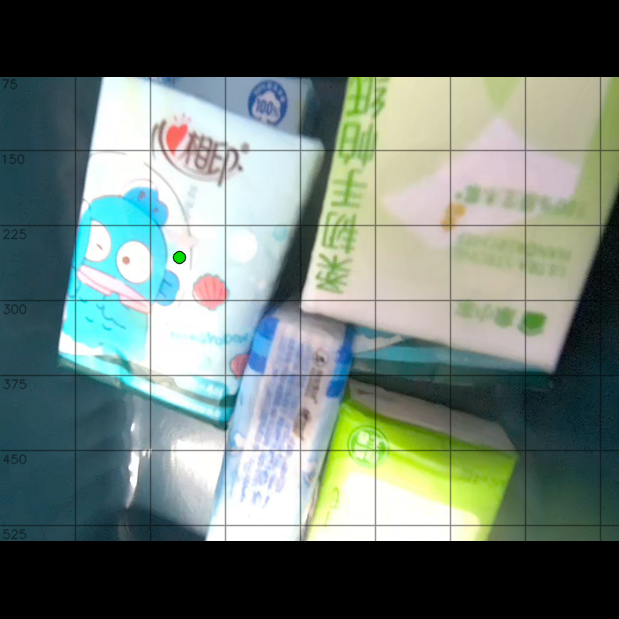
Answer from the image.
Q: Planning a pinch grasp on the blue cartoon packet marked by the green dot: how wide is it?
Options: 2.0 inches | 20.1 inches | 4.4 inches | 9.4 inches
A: 2.0 inches
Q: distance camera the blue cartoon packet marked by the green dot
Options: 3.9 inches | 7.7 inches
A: 3.9 inches
